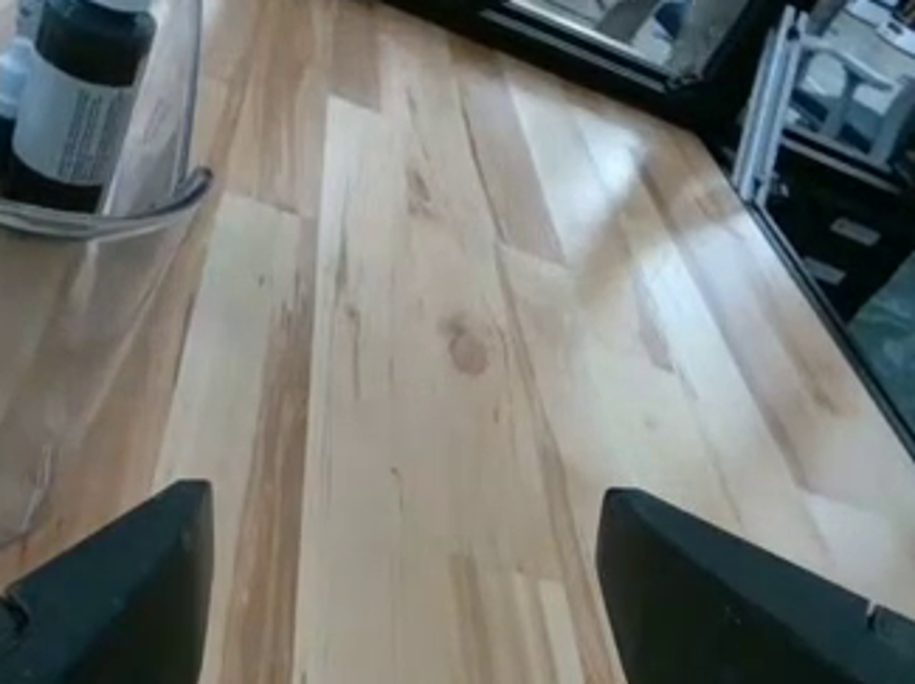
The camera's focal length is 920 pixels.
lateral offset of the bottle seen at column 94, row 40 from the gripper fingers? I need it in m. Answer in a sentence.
The left/right gap between the gripper fingers and the bottle seen at column 94, row 40 measures 0.085 metres left.
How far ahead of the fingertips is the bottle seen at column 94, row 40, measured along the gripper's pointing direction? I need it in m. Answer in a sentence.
In the gripper's forward direction, the gap from the tips to the bottle seen at column 94, row 40 measures 0.192 metres.
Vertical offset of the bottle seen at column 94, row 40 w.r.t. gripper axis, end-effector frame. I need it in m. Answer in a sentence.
For the arm to point straight at the bottle seen at column 94, row 40, its up/down shift in the gripper's own frame is 0.057 metres up.
